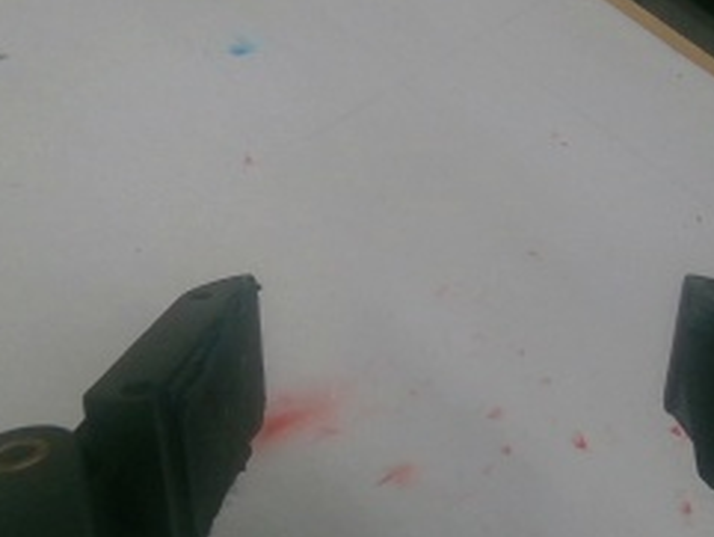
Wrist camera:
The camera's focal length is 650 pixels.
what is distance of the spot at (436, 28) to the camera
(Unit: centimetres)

roughly 30.8 centimetres

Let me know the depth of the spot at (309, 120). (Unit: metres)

roughly 0.232 metres

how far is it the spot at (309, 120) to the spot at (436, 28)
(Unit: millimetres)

roughly 112 millimetres

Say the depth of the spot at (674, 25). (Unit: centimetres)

roughly 156.3 centimetres

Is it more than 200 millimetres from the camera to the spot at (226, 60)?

yes

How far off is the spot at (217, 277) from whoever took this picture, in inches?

roughly 7.0 inches

